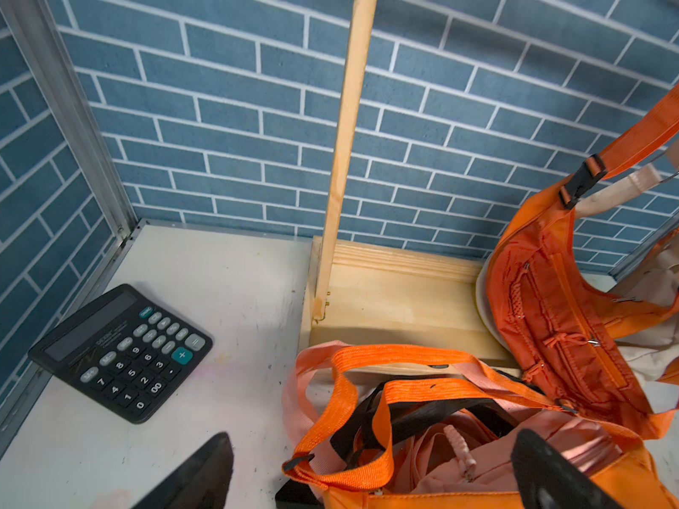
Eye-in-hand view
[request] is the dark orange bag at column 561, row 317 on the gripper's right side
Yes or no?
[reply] Yes
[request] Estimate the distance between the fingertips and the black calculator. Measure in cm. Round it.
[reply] Roughly 39 centimeters.
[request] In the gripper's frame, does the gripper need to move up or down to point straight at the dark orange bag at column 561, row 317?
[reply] You'd move down.
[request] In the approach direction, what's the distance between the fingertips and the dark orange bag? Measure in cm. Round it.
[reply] The dark orange bag: 30 centimeters.
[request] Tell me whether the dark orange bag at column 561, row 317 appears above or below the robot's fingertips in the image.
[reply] The dark orange bag at column 561, row 317 appears above the robot's fingertips in the image.
